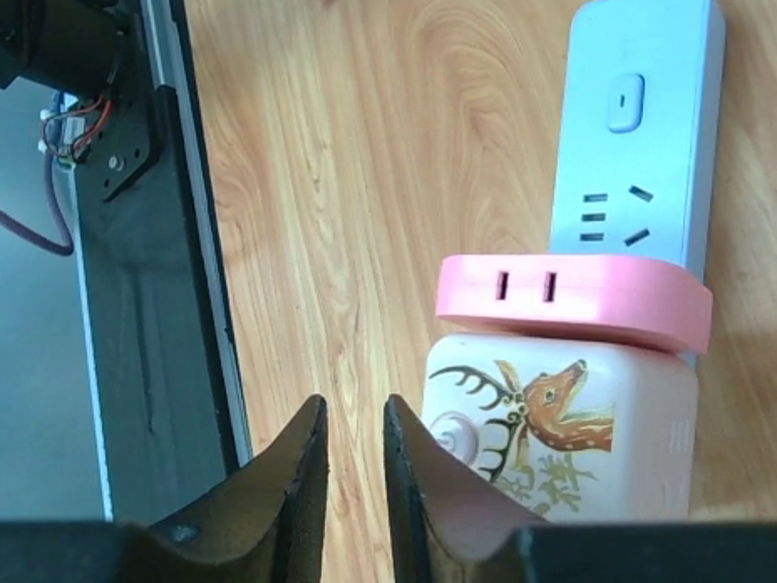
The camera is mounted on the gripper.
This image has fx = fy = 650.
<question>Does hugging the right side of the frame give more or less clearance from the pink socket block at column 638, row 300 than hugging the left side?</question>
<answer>less</answer>
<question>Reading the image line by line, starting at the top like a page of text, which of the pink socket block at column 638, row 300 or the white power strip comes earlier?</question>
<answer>the white power strip</answer>
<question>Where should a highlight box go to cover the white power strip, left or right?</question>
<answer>right</answer>
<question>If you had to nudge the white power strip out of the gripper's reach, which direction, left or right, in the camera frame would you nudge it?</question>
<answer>right</answer>
